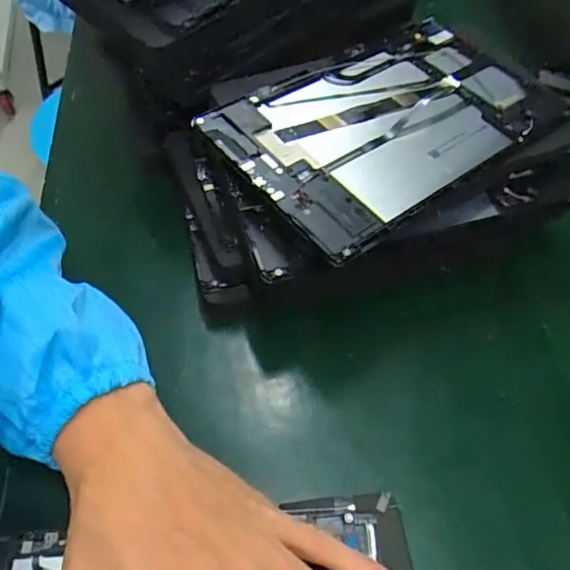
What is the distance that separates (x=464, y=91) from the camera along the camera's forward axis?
1.332ft

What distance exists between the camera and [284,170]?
0.340 m

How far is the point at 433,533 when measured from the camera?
0.330 meters

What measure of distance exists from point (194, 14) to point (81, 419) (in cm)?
28.4

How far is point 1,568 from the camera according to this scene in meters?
0.283

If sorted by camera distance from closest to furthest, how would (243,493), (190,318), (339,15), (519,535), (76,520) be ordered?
(76,520) → (243,493) → (519,535) → (190,318) → (339,15)

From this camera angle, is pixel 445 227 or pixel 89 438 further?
pixel 445 227

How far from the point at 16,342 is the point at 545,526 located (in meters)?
0.325

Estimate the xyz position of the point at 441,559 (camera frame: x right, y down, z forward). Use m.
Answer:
(0.094, 0.165, 0.322)

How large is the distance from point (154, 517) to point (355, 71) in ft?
1.129

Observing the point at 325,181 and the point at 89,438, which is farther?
the point at 325,181

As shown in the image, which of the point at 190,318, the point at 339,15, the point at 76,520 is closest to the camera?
the point at 76,520

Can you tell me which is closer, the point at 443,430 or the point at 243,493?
the point at 243,493

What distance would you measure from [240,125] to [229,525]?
248 millimetres

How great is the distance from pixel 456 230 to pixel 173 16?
247mm

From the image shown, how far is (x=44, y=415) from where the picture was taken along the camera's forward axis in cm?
26.6

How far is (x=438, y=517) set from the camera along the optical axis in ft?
1.099

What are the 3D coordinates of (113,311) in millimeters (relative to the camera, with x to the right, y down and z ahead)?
(-102, 15, 316)

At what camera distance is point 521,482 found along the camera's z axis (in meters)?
0.343

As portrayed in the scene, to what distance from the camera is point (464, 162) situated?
0.363 meters

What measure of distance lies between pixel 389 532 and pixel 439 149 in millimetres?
250

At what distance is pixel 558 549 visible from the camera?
322 millimetres

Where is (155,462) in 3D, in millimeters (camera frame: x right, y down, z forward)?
(-65, 89, 266)
